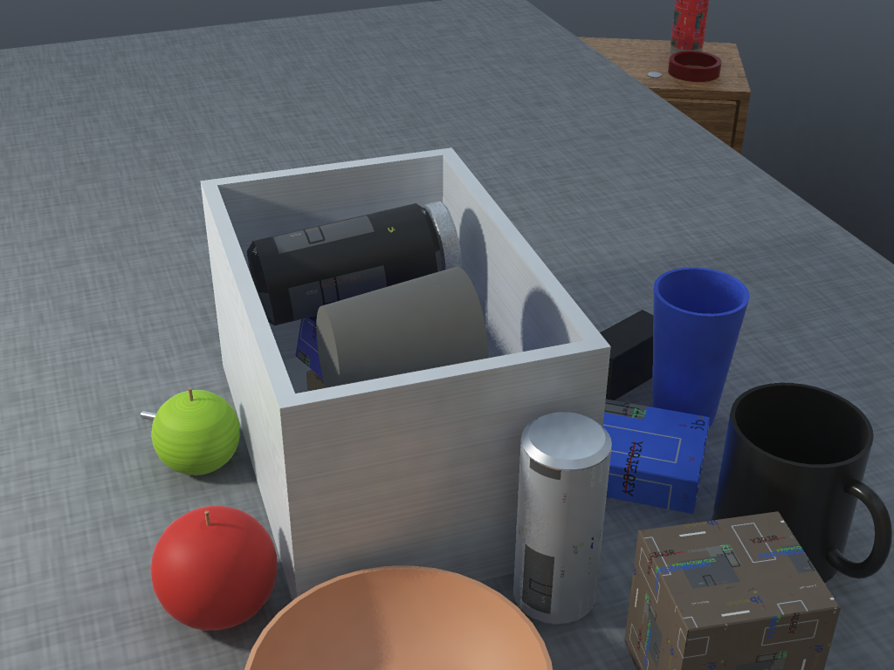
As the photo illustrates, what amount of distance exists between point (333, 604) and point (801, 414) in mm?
337

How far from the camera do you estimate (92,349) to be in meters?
0.995

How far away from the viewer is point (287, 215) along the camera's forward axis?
35.79 inches

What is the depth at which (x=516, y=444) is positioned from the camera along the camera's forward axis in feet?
2.347

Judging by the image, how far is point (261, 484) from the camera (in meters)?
0.825

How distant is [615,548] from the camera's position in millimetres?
797

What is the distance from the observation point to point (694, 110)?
2.043 metres

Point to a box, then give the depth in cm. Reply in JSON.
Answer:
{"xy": [655, 454], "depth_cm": 83.3}

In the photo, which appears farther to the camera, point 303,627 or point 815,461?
point 815,461

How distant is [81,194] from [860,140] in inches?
96.89

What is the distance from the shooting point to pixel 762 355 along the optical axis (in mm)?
993

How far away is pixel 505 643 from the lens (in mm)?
690

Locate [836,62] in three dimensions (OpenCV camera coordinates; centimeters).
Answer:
(121.8, -85.3, 365.5)

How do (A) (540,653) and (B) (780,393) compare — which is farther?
(B) (780,393)

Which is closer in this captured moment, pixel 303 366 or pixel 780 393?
pixel 780 393

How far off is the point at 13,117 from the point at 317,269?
0.761m

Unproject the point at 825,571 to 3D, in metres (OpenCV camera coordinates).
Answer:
(0.247, 0.155, 0.763)

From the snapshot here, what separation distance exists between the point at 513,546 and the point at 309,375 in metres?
0.235
